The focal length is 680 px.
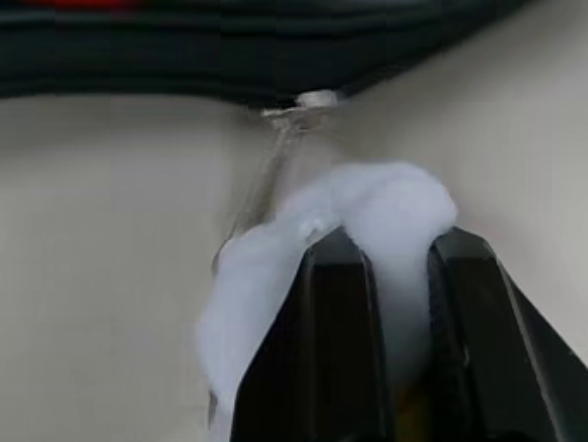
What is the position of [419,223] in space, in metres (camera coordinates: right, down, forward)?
(0.016, 0.000, 0.085)

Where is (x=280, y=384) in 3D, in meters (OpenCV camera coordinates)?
(-0.001, 0.016, 0.066)

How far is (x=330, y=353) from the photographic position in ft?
0.221

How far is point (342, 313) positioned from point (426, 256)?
0.057 feet

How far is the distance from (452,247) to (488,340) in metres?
0.016

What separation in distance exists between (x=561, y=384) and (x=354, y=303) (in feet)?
0.072

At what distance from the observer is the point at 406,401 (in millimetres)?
80

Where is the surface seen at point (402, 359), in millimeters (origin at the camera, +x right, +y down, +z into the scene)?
(13, 16, 81)

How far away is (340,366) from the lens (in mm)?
66

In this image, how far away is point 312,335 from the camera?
2.72 inches

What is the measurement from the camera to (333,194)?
9.5 centimetres

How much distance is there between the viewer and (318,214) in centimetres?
9.3

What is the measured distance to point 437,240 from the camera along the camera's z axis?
8.4 centimetres

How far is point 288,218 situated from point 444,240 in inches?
0.91

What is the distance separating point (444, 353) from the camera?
0.072 meters

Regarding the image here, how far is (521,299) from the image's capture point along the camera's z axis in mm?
74
